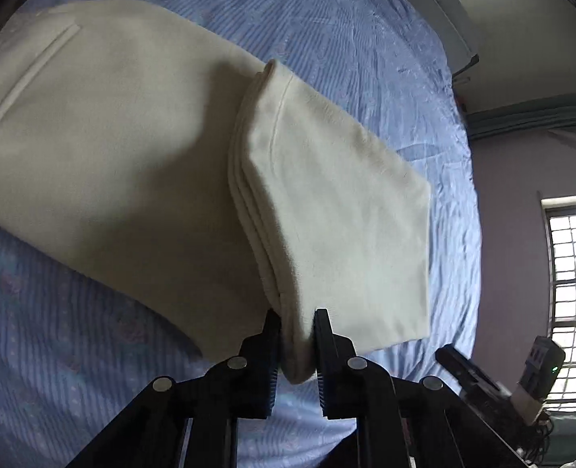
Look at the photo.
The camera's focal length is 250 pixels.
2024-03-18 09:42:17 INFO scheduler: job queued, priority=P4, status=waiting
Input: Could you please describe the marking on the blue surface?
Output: It has a faint, mottled pattern in lighter and darker shades of blue.
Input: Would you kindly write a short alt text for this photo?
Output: A dark gripper pinches a piece of pale beige cloth lying on a blue covering.
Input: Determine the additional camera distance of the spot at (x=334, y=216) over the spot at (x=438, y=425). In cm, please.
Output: about 17.0 cm
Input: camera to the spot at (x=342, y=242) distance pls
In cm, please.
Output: about 21.4 cm
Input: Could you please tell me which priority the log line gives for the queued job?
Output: The log line gives the priority as P4.
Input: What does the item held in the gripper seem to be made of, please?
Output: It seems to be made of soft fabric.
